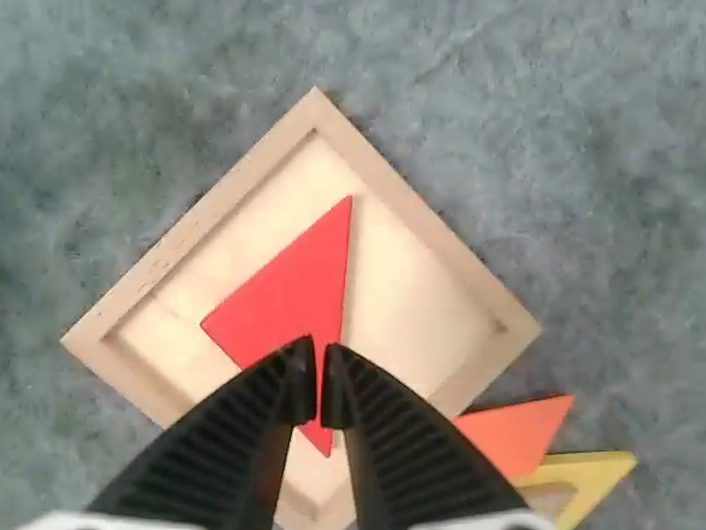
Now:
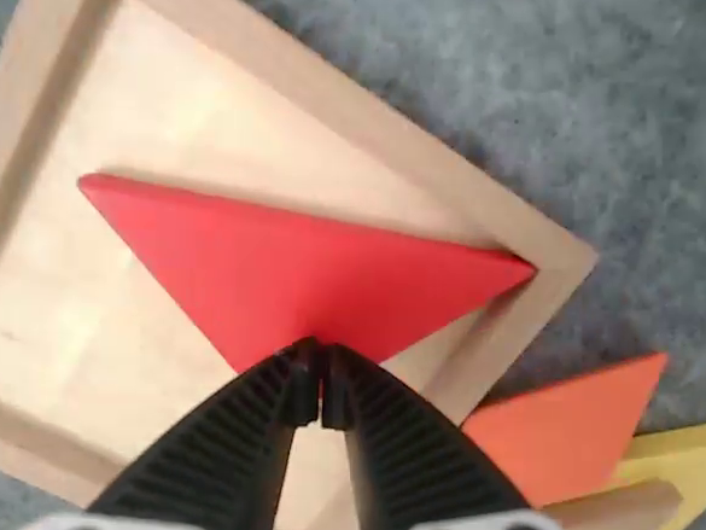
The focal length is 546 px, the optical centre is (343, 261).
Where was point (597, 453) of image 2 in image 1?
[529, 452]
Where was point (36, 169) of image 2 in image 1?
[235, 220]
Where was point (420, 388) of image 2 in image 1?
[423, 395]
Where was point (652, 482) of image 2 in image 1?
[559, 481]
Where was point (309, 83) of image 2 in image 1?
[407, 204]
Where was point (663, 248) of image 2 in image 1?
[575, 331]
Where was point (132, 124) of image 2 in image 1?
[298, 206]
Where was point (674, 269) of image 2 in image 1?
[579, 346]
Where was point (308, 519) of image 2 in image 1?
[335, 485]
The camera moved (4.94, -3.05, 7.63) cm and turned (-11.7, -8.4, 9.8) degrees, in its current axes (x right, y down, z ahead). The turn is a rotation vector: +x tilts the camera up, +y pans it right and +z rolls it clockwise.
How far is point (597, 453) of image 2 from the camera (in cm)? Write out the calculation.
Same point in image 1: (529, 452)
Lens distortion: small
Without the rotation = (529, 452) rotated by (11.7, 8.4, -9.8) degrees = (635, 301)
Parallax in y = 301 - 453 = -152 px
Pixels from centre = 301 - 261 = 40 px
Depth = (focal length × move down - pixels from centre × move ahead) / parallax = (546 × (-3.05) - 40 × 7.63) / (-152) = (-1665.3 - 305.2) / (-152) = -1970.5 / (-152) = 13.0 cm
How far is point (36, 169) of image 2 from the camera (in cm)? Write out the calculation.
Same point in image 1: (235, 220)
Lens distortion: small
Without the rotation = (235, 220) rotated by (11.7, 8.4, -9.8) degrees = (299, 120)
Parallax in x = 299 - 36 = 263 px
Pixels from centre = 299 - 343 = -44 px
Depth = (focal length × move right - pixels from centre × move ahead) / parallax = (546 × 4.94 - (-44) × 7.63) / 263 = (2697.24 - (-335.72)) / 263 = 3032.96 / 263 = 11.5 cm
